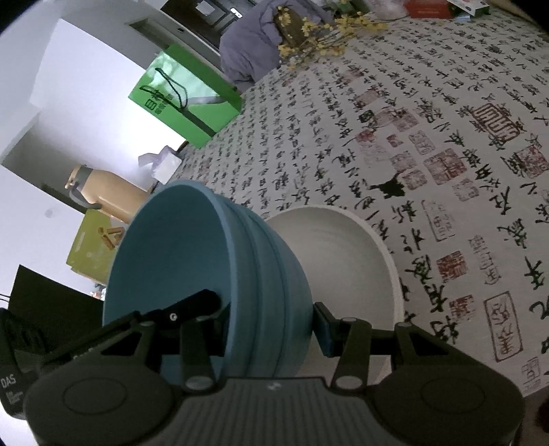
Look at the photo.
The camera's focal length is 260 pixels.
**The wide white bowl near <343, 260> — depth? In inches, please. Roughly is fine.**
It's 9 inches away.

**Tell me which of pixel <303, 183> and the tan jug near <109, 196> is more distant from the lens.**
the tan jug near <109, 196>

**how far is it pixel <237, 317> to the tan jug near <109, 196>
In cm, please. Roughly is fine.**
They're about 85 centimetres apart.

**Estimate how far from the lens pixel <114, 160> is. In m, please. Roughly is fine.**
I'd say 3.02 metres.

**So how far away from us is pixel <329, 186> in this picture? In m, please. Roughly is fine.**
Close to 0.29 metres.

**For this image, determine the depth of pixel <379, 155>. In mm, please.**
Its depth is about 253 millimetres.

